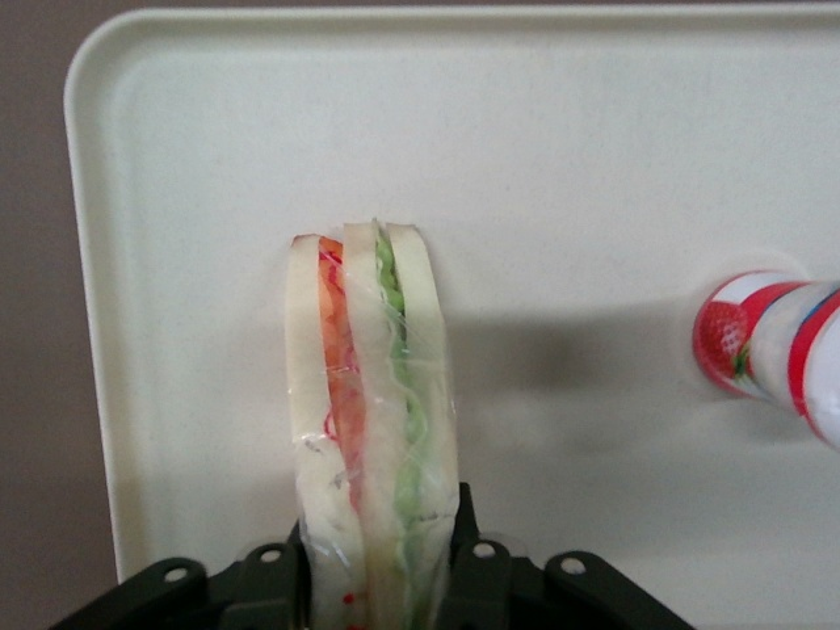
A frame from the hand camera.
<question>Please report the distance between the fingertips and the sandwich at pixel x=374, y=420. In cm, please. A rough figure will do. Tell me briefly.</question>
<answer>Approximately 5cm.</answer>
